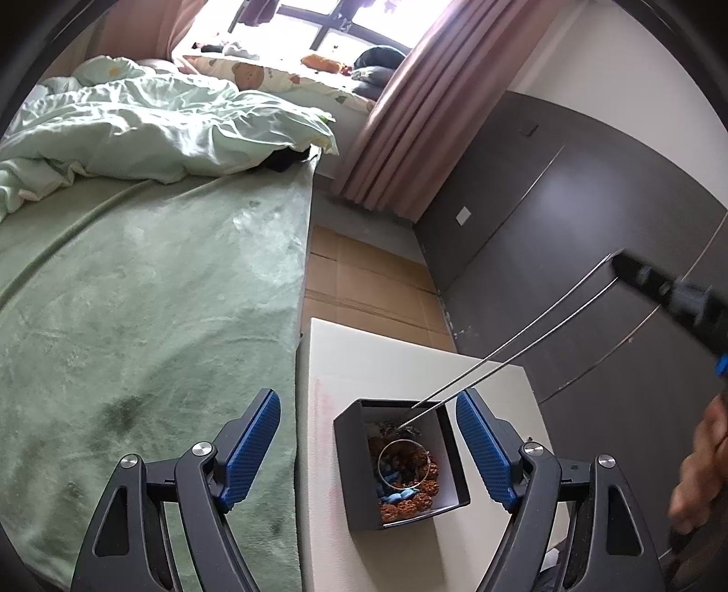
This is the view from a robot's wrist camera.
Prompt: please estimate depth for the green bed at (137,296)
A. 120 millimetres
B. 230 millimetres
Response: B

Prompt: please estimate depth for the white table at (328,364)
A. 164 millimetres
B. 307 millimetres
C. 87 millimetres
Response: B

Prompt: please estimate depth for the spot at pixel (459,313)
A. 1210 millimetres
B. 2488 millimetres
Response: A

Prompt: please estimate depth for the black jewelry box at (360,501)
A. 327 millimetres
B. 191 millimetres
C. 65 millimetres
D. 111 millimetres
Response: B

Prompt: please estimate depth for the dark panelled wall at (569,205)
A. 212 millimetres
B. 399 millimetres
C. 752 millimetres
Response: C

Prompt: please estimate depth for the spot at pixel (432,524)
A. 788 millimetres
B. 424 millimetres
C. 228 millimetres
Response: C

